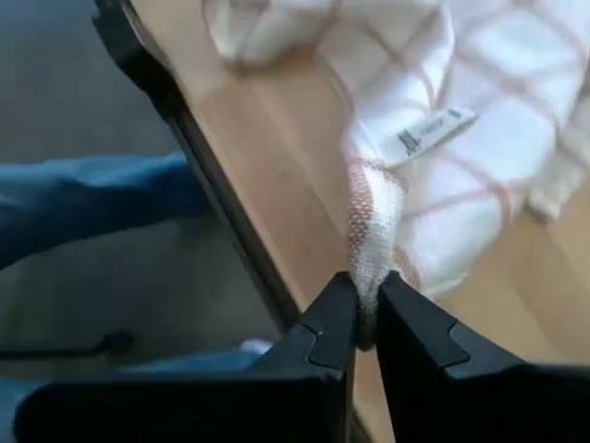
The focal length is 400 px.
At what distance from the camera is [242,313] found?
108.8cm

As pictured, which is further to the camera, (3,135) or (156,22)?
(3,135)

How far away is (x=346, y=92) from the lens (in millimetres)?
310

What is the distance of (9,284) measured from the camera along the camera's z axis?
119.7cm

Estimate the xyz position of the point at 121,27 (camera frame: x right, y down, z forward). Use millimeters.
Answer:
(-120, -135, 287)

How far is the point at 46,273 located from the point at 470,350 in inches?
53.21

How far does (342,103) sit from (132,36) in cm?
15.6

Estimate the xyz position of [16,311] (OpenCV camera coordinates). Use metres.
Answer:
(-0.779, 0.254, 1.179)

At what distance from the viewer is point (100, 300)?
3.779 ft

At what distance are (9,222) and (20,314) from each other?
65.8 centimetres

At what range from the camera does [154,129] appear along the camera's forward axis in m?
1.239

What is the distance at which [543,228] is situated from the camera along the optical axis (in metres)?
0.276

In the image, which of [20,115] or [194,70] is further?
[20,115]

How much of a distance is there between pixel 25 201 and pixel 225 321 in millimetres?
566

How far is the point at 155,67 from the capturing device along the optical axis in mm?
306

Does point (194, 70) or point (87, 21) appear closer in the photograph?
point (194, 70)

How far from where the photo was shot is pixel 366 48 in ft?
0.969
